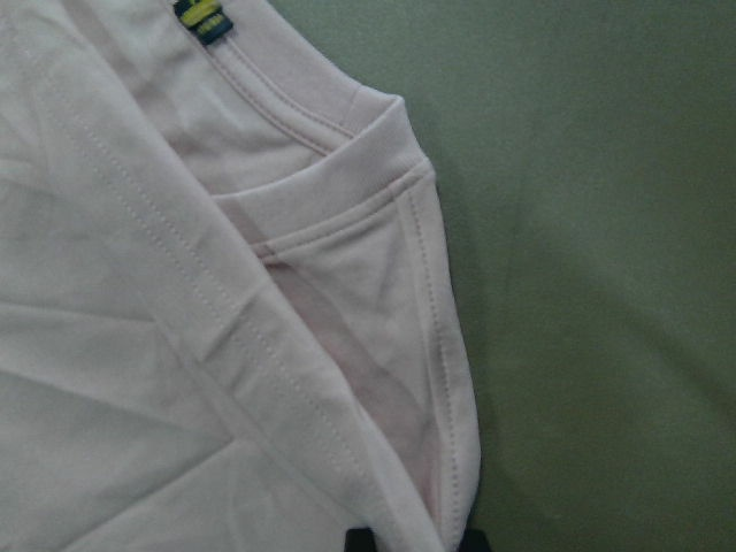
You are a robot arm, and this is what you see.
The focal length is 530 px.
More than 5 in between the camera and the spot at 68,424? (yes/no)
yes
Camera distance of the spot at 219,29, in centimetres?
16.0 cm
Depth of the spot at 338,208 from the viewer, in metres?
0.155 m
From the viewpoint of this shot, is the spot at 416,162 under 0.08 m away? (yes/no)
no
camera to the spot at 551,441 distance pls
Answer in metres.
0.148 m
